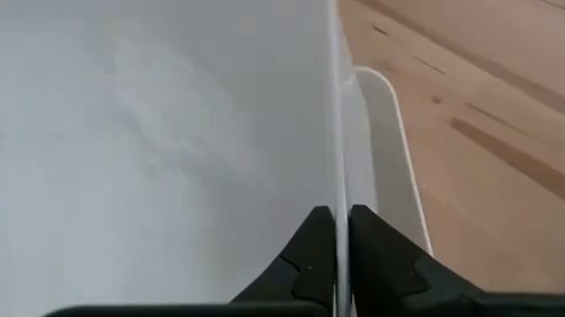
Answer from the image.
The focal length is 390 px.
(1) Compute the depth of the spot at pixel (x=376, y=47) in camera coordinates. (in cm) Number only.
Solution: 29.5
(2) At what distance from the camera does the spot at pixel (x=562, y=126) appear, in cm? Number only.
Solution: 23.3
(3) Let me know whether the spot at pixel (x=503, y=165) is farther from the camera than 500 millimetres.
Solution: No
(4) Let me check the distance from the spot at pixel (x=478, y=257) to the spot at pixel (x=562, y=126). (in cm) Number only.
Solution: 9.8
